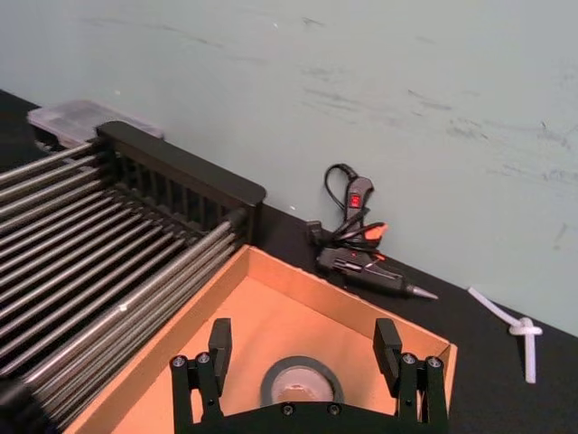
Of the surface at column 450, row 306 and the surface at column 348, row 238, the surface at column 348, row 238 is higher.
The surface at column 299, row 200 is 27 millimeters above the tabletop.
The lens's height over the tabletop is 278 millimeters.
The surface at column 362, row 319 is 19 millimeters above the tabletop.
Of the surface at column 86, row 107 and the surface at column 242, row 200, the surface at column 86, row 107 is lower.
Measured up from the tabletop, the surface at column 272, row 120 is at 113 millimeters.
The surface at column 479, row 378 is 0 millimeters above the tabletop.
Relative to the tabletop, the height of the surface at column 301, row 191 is 40 millimeters.
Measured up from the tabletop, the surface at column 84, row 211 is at 17 millimeters.
